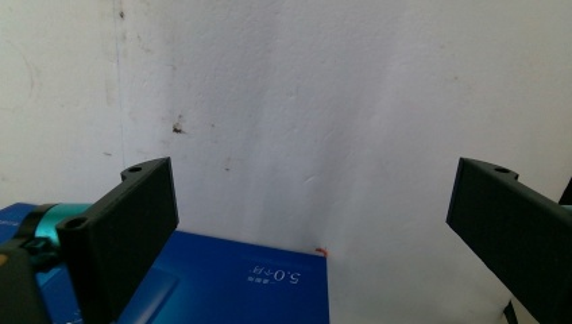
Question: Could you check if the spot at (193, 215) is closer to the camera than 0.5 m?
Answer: Yes.

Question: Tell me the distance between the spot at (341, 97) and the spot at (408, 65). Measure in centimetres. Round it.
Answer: 4 cm.

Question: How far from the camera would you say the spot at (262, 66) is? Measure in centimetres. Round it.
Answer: 18 cm.

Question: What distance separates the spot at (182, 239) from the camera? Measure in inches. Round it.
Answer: 8 in.

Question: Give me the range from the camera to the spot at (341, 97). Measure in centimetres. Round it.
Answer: 18 cm.

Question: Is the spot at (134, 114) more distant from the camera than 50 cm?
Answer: No.

